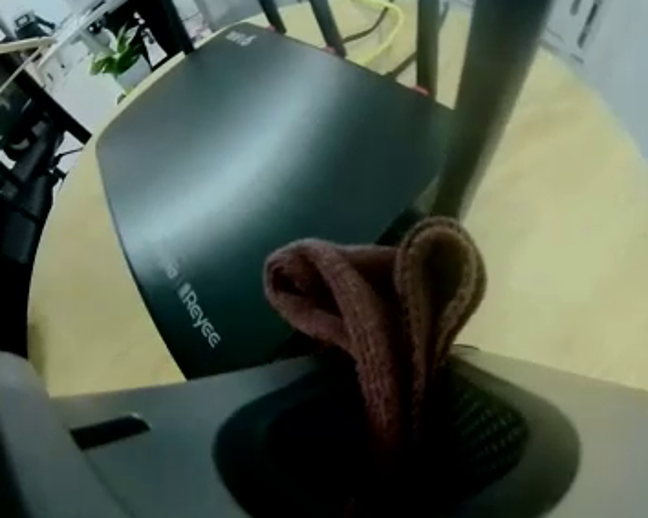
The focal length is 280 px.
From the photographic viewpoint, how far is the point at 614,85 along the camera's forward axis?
0.747 feet

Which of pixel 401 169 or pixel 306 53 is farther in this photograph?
pixel 306 53

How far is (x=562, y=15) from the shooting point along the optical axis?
8.20 inches

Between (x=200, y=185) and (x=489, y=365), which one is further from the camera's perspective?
(x=200, y=185)

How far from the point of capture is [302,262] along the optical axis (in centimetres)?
9.9

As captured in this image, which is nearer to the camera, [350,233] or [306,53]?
[350,233]

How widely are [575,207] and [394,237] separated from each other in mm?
113

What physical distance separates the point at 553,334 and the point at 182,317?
17.2 cm

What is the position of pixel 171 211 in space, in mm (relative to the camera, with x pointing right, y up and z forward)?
(-82, 22, 144)

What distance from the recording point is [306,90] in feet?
0.46

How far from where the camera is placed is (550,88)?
0.13m

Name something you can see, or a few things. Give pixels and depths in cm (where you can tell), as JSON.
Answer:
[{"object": "reddish-brown knitted cloth", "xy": [374, 291], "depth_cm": 9.0}, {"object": "thin black antennas", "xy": [511, 19]}]

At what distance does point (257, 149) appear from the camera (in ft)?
0.45

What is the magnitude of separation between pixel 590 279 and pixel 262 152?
0.609 ft

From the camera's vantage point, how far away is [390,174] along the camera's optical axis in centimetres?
10.9

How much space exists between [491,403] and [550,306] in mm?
84

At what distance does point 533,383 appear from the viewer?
58 mm

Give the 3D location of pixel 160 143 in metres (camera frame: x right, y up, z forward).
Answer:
(-0.112, 0.070, 0.169)
